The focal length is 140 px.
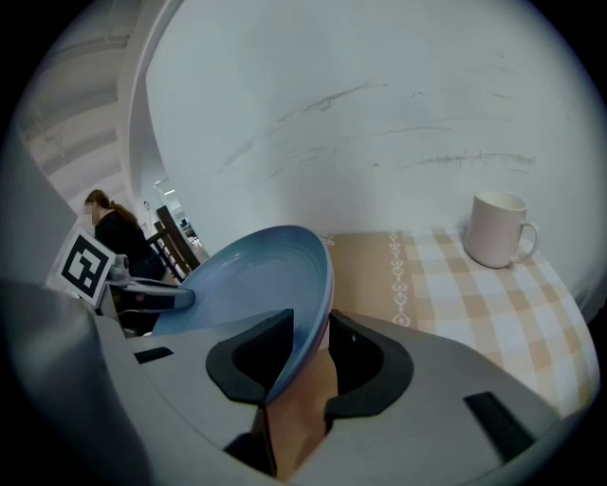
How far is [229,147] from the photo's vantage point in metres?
0.349

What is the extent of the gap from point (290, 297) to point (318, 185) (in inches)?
9.86

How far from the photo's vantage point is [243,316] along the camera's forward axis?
0.145 meters

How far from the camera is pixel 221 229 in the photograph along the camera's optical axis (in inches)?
23.65

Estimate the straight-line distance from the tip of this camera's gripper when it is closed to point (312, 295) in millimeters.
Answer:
27

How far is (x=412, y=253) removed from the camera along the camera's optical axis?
209 mm

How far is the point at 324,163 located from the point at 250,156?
21.1 centimetres

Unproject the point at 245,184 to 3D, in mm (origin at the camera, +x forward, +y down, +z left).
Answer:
(399, -174, 191)

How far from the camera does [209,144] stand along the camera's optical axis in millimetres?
373

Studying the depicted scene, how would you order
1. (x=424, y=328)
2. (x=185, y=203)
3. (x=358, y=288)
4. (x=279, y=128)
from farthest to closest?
(x=185, y=203) → (x=279, y=128) → (x=358, y=288) → (x=424, y=328)

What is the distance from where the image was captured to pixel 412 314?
0.131 meters

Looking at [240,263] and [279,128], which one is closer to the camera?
[240,263]

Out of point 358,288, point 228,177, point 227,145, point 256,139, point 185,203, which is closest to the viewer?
point 358,288

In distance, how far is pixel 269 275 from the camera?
166 mm

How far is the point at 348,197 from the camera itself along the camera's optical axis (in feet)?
0.958

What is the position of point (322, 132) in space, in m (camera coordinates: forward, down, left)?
(0.241, -0.215, -0.029)

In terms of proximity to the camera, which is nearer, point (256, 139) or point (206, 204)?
point (256, 139)

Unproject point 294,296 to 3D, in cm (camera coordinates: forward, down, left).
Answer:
(13.9, 5.6, 1.4)

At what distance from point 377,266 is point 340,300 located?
84 millimetres

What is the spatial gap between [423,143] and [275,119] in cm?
30.1

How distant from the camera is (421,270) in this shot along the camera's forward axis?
0.175 metres

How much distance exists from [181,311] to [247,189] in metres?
0.363

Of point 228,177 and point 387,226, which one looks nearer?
point 387,226

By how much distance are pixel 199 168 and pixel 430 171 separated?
0.721 metres

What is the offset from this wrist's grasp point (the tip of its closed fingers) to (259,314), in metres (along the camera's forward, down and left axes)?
(0.034, 0.026, 0.046)

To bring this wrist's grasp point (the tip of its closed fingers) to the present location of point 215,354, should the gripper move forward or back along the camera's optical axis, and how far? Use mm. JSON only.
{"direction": "back", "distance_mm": 58}

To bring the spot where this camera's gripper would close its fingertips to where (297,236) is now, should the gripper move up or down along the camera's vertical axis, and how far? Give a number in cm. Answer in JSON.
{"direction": "up", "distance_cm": 5.9}
